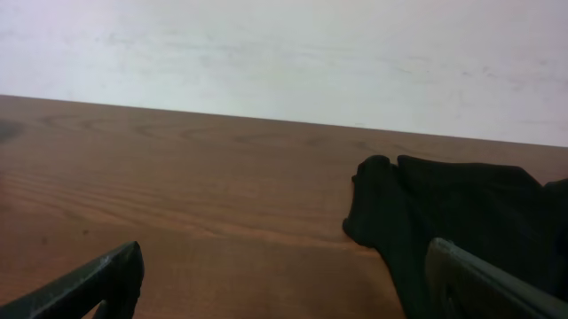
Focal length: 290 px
The pale wall seen at [284, 53] lies at roughly 54.3 centimeters from the camera.
In the comparison between the point at [564, 161] and the point at [183, 187], the closer to the camera is the point at [183, 187].
Along the camera's viewing axis, the point at [217, 128] is 57.2 centimeters out.
Comparing the point at [67, 205] with the point at [343, 57], the object at greater depth is the point at [343, 57].
